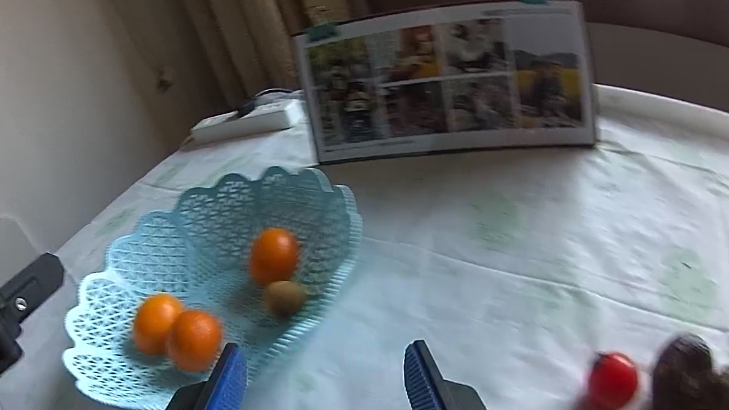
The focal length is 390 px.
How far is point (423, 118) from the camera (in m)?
0.352
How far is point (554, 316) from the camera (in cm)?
19.2
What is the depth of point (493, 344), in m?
0.194
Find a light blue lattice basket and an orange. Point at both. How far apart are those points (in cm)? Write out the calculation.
Light blue lattice basket: at (189, 252), depth ~ 32.0 cm
Orange: at (274, 257), depth ~ 26.2 cm
Gap in the image plane ~ 8.2 cm
Depth gap = 32.0 - 26.2 = 5.8 cm
Straight-line distance = sqrt(gap in the image plane**2 + depth gap**2) = sqrt(8.2**2 + 5.8**2) = 10.0 cm
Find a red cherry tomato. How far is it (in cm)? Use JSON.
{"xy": [612, 383], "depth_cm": 13.3}
